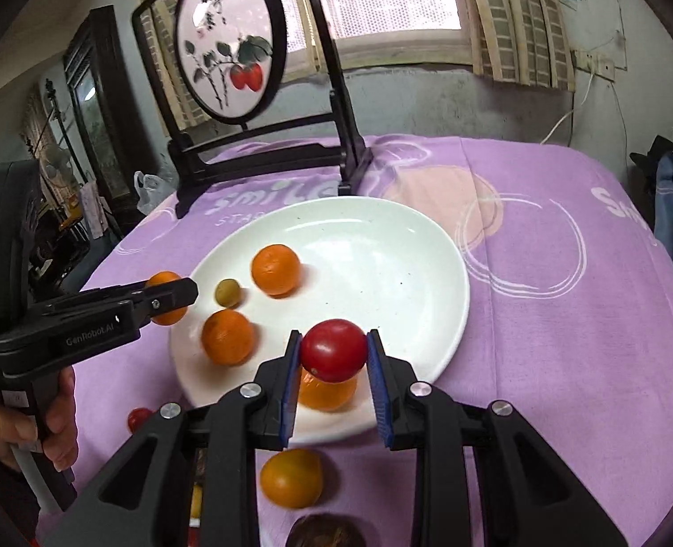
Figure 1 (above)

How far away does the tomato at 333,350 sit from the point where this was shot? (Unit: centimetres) Approximately 10.6 centimetres.
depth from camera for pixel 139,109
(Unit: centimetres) Approximately 102.4 centimetres.
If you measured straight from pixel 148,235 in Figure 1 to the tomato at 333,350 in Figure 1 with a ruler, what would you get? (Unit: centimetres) Approximately 48.0 centimetres.
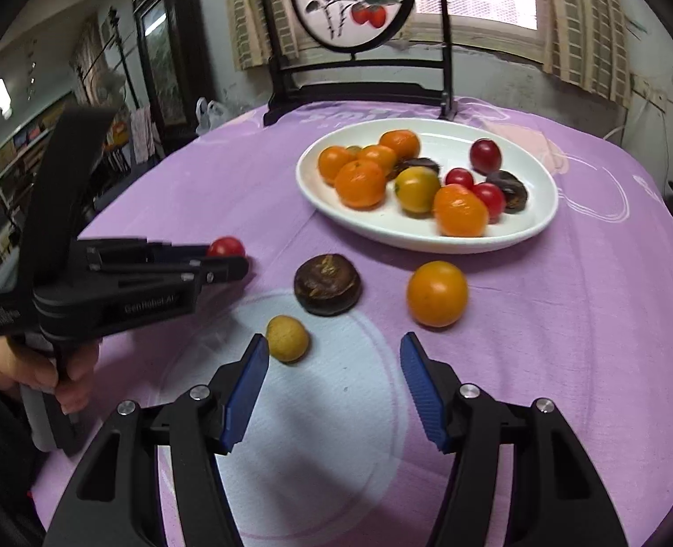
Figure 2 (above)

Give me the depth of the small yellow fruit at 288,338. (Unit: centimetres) Approximately 14.3 centimetres.
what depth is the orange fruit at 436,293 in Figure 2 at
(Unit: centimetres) Approximately 13.9 centimetres.
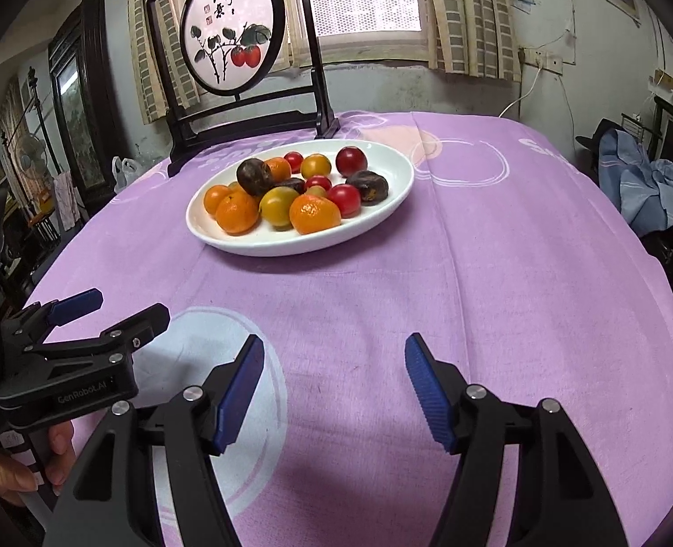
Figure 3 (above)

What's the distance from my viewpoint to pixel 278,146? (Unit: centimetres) Approximately 45.7 centimetres.
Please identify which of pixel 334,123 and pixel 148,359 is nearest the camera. Pixel 148,359.
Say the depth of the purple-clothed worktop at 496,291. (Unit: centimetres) Approximately 17.5 centimetres.
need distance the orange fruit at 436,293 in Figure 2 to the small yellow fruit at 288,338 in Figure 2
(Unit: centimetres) Approximately 8.3 centimetres.
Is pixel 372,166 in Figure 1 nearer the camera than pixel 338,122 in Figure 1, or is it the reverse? Pixel 338,122 in Figure 1.
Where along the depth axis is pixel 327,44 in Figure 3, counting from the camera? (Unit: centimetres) Approximately 79.1 centimetres.
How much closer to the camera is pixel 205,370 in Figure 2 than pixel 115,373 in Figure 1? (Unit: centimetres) 6.4 centimetres.
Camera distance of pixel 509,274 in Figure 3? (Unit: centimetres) Approximately 18.2 centimetres.
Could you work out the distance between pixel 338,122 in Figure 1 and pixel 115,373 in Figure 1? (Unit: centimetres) Approximately 41.6 centimetres.
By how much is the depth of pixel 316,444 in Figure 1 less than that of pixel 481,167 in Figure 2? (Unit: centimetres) 9.1 centimetres.
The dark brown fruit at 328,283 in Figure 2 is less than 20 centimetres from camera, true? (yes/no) Yes.
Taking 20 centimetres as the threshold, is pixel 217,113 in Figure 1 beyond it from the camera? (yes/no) Yes.
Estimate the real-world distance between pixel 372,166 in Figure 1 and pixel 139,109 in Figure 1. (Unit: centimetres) Approximately 152.5 centimetres.
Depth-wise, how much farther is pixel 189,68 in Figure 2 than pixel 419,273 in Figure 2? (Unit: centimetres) Approximately 85.2 centimetres.
